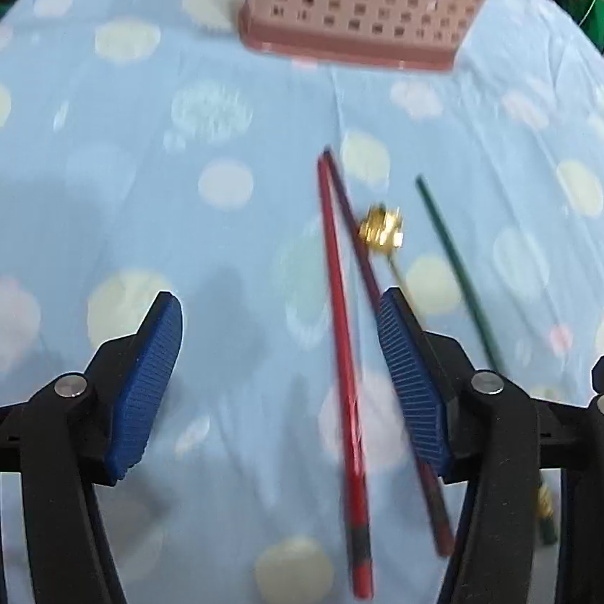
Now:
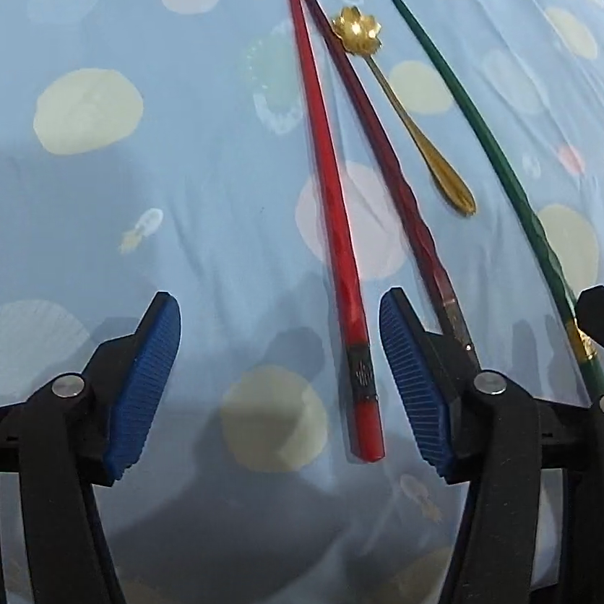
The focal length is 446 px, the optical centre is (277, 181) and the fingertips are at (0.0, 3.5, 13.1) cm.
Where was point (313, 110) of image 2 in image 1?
[337, 323]
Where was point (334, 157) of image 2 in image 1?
[353, 369]
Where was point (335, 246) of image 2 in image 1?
[349, 448]
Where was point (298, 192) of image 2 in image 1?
[321, 402]
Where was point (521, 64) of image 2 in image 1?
[527, 240]
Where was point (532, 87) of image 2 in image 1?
[535, 264]
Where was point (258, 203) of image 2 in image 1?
[286, 407]
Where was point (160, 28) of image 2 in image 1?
[196, 222]
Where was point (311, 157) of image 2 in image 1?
[333, 369]
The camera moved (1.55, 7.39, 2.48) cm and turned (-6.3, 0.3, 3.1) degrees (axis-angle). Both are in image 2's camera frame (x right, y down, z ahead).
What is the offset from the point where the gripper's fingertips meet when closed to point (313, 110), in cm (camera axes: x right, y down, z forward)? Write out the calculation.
Same point in image 1: (337, 323)
Lens distortion: small
Corrected for the turn = (337, 323) rotated by (6.3, -0.3, -3.1) degrees = (339, 267)
Parallax in y = 267 - 110 = 157 px
Pixels from centre = 267 - 181 = 86 px
Depth = (focal length * move down - pixels from centre * move ahead) / parallax = (446 * 7.39 - 86 * 2.48) / 157 = (3295.94 - 213.28) / 157 = 3082.66 / 157 = 19.6 cm
Right of the camera = (x - centre x) * depth / focal length = (313 - 277) * 19.6 / 446 = 1.6 cm
Down from the camera = (y - centre y) * depth / focal length = (110 - 181) * 19.6 / 446 = -3.1 cm
Offset = (right, down, depth) - fingertips = (1.6, -3.1, 19.6) - (0.0, 3.5, 13.1) = (1.6, -6.6, 6.5) cm
Between the fingers? no
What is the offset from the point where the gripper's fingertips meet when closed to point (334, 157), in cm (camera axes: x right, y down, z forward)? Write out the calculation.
Same point in image 1: (353, 369)
Lens distortion: too large to triangulate
Estimated depth ≈ 17.8 cm
Right of the camera = (x - centre x) * depth / focal length = (334 - 277) * 17.8 / 446 = 2.3 cm
Down from the camera = (y - centre y) * depth / focal length = (157 - 181) * 17.8 / 446 = -1.0 cm
Offset = (right, down, depth) - fingertips = (2.3, -1.0, 17.8) - (0.0, 3.5, 13.1) = (2.3, -4.5, 4.7) cm
Between the fingers? no
